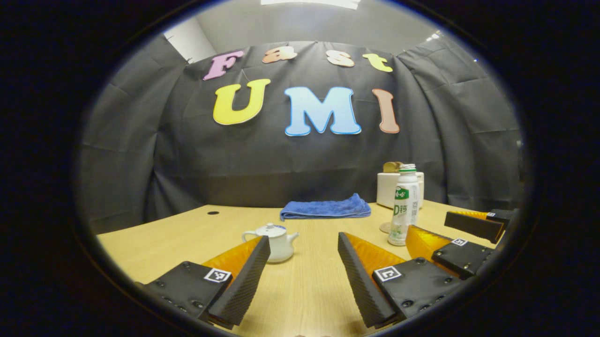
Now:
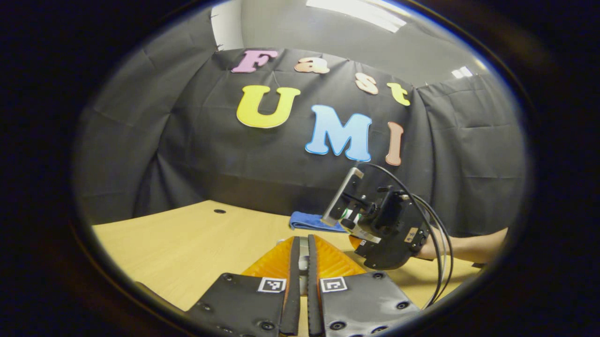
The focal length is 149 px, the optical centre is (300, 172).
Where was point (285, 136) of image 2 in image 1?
[263, 126]
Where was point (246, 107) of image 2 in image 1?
[221, 108]
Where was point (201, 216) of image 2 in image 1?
[193, 220]
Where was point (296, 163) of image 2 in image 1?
[279, 150]
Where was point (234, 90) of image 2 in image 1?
[208, 96]
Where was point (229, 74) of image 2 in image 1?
[202, 82]
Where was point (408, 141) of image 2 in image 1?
[401, 106]
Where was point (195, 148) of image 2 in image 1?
[184, 157]
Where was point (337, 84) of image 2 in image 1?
[308, 65]
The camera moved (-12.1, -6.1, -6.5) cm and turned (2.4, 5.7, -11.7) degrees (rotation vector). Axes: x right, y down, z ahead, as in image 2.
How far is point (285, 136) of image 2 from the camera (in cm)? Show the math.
Same point in image 1: (263, 126)
Lens distortion: too large to triangulate
Depth ≈ 75.3 cm
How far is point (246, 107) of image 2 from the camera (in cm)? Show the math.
Same point in image 1: (221, 108)
Lens distortion: too large to triangulate
Depth ≈ 73.3 cm
